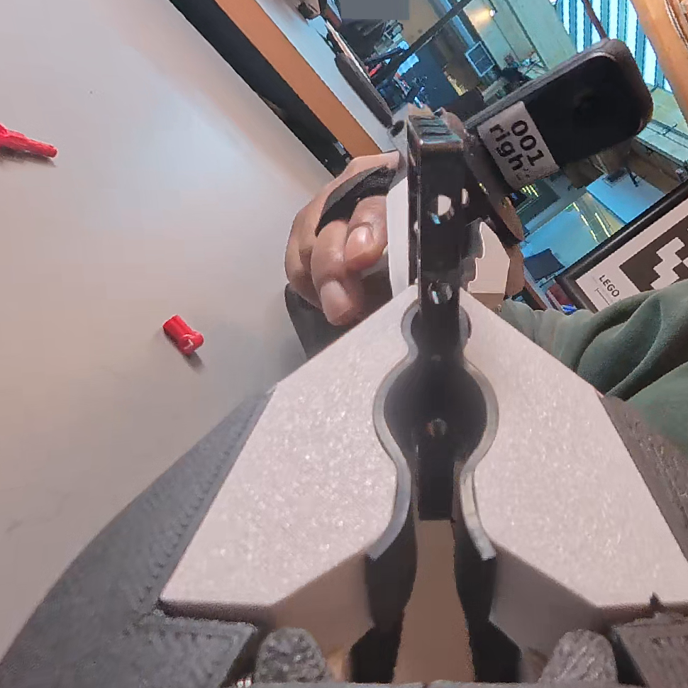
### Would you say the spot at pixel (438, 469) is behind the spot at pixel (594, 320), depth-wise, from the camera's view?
No.

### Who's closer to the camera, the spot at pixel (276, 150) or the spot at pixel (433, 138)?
spot at pixel (433, 138)

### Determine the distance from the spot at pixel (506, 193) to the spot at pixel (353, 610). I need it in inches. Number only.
10.6

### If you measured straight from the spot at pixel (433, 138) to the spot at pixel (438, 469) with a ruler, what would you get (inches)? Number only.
2.5

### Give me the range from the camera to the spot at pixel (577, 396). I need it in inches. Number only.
3.6

